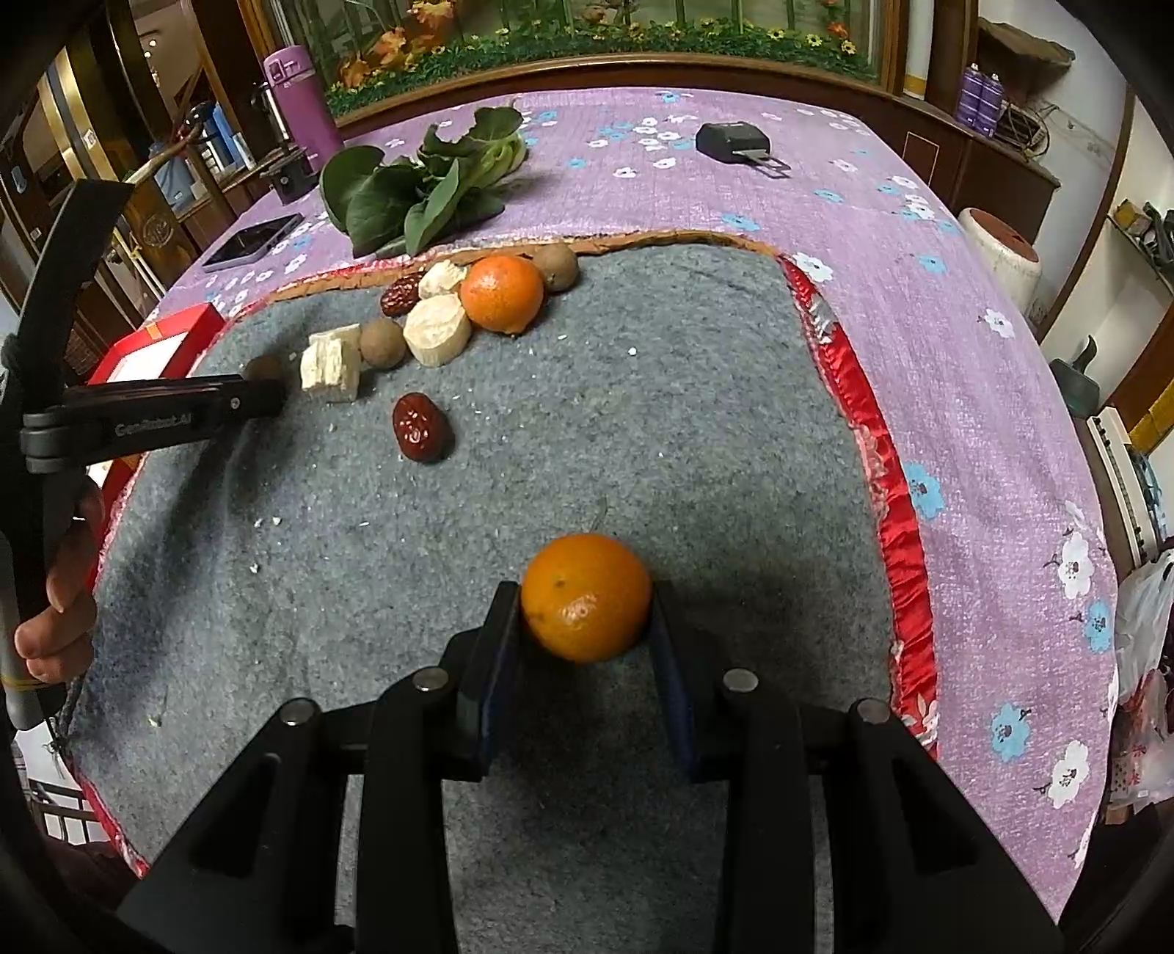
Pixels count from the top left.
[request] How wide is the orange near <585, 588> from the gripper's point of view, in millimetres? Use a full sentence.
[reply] The span of the orange near <585, 588> from edge to edge is 31 millimeters.
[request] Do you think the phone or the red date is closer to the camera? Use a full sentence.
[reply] Of the red date and the phone, the one nearer the lens is the red date.
